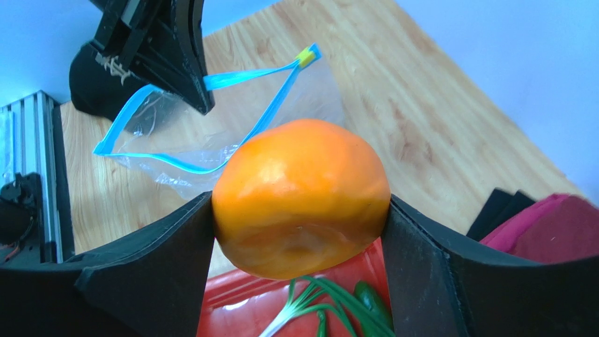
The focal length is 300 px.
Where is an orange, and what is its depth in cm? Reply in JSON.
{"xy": [302, 191], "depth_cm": 10.4}
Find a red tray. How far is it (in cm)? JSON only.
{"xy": [244, 297], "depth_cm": 41.1}
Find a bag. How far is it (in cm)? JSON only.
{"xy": [171, 142], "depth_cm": 54.3}
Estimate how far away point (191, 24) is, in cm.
24.8
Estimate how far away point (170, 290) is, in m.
0.097
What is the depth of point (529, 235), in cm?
34.4
